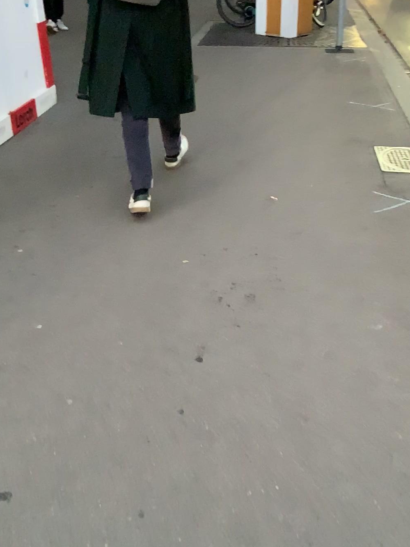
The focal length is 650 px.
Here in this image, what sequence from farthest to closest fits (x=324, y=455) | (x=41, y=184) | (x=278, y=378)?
(x=41, y=184) > (x=278, y=378) > (x=324, y=455)

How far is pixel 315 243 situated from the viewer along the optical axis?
10.3 ft

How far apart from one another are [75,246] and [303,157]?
1.85m

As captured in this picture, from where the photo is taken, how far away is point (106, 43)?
10.5 feet

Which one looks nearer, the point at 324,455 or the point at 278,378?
the point at 324,455

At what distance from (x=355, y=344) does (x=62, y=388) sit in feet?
3.43

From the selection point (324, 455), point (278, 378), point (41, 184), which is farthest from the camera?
point (41, 184)

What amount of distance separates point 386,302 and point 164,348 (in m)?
0.94

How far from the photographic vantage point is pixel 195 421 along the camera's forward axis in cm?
202

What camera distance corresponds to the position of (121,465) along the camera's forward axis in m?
1.86

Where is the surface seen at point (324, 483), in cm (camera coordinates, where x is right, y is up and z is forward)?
(33, -58, 177)

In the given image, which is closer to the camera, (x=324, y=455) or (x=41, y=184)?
(x=324, y=455)

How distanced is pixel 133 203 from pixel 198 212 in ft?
1.20

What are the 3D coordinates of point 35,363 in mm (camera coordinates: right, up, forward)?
(-590, -313, 2305)

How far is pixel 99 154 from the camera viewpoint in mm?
4425

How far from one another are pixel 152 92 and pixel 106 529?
2299mm

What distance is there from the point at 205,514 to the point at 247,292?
1182 millimetres

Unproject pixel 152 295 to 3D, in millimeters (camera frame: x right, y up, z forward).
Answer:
(-217, -92, 2723)

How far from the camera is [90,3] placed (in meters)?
3.22

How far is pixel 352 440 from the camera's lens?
1922 mm

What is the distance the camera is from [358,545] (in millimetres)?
1592

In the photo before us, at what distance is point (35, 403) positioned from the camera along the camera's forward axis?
2.11m
